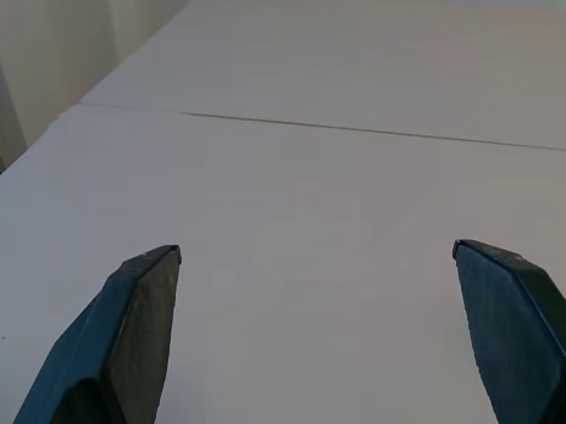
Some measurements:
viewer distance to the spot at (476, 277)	10.8 cm.
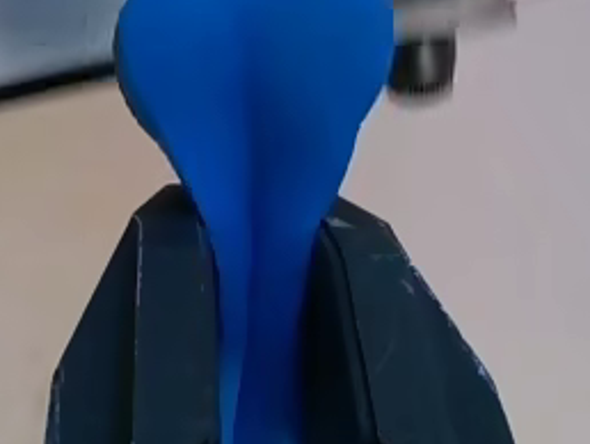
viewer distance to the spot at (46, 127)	18.3 cm.
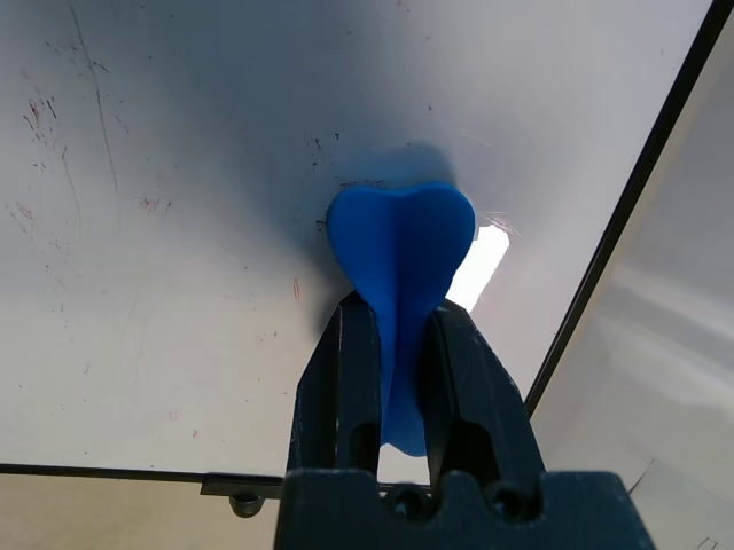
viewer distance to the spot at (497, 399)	8.4 cm.
